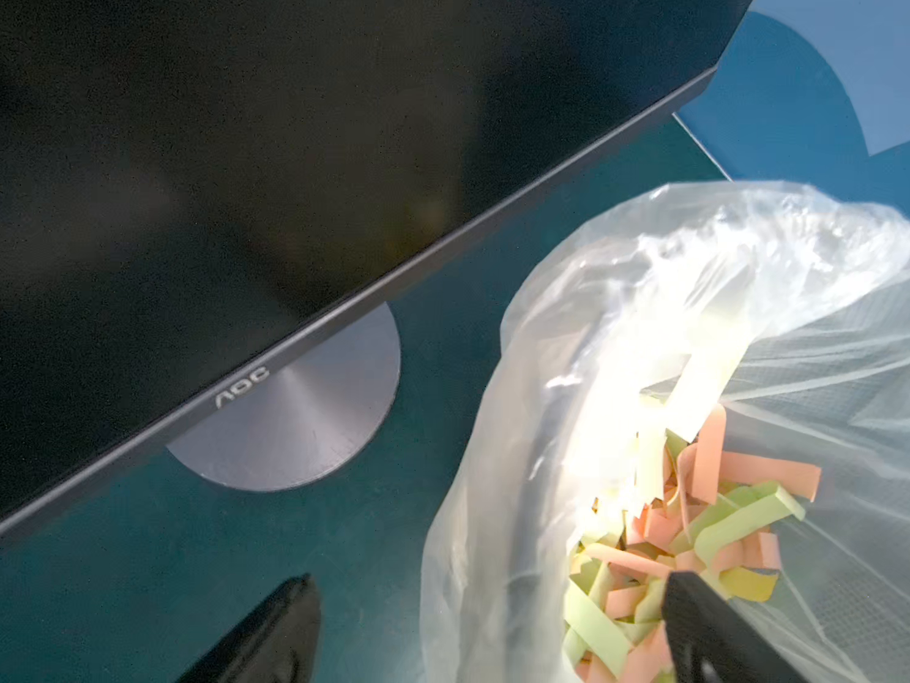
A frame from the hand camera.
[request] Depth to the pink sticky note located at (707, 457), please.
[reply] 27.6 centimetres.
[request] how far ahead of the gripper tips is the round brushed grey disc located at (300, 426) along its axis
[reply] 20.1 centimetres.
[request] Compute the lateral displacement of the round brushed grey disc located at (300, 426) from the center of the fingertips.
[reply] Left 15.5 centimetres.
[request] Identify whether the pink sticky note located at (707, 457) is left or right of the gripper in the image.
[reply] Right.
